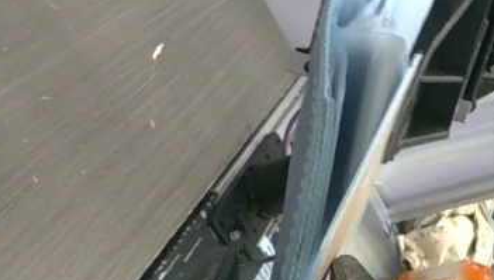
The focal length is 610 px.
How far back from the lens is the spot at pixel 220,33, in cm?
78.8

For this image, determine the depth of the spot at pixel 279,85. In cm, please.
87.1

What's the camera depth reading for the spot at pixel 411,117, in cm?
23.9

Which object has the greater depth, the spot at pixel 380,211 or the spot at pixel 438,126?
spot at pixel 380,211

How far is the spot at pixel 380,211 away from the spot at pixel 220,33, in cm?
43.0

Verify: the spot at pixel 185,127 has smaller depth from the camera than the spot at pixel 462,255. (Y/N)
Y

